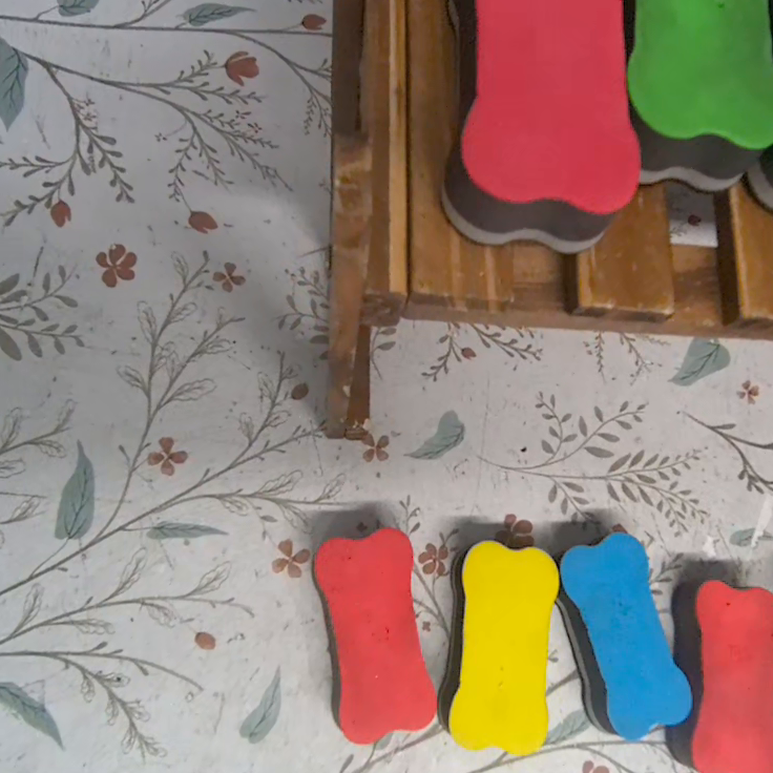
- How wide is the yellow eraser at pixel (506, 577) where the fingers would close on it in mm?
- Approx. 33 mm
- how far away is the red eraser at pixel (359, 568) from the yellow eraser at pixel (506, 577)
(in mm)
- Approx. 57 mm
